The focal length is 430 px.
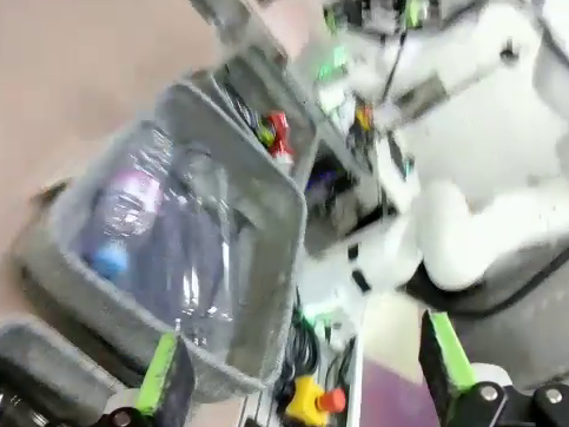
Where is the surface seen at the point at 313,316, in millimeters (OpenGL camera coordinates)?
(60, -210, -853)

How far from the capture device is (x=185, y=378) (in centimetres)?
12.7

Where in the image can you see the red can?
(282,135)

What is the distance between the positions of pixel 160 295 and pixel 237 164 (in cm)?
19.7

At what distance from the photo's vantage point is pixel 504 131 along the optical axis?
10.534 ft

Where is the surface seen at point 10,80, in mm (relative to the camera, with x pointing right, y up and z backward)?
(-281, 137, -360)

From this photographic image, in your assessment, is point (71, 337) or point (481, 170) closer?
point (71, 337)

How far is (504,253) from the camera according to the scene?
0.687m

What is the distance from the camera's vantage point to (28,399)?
218mm

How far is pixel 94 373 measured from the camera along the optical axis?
23.5 centimetres

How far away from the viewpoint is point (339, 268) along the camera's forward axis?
0.849m

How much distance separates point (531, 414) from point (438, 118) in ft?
11.432

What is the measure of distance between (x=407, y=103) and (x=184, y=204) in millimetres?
2145

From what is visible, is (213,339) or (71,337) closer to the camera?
(71,337)

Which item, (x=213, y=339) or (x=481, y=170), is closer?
(x=213, y=339)

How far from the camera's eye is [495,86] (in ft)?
9.958

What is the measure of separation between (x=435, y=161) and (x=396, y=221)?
9.360ft

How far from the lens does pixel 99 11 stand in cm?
53.5
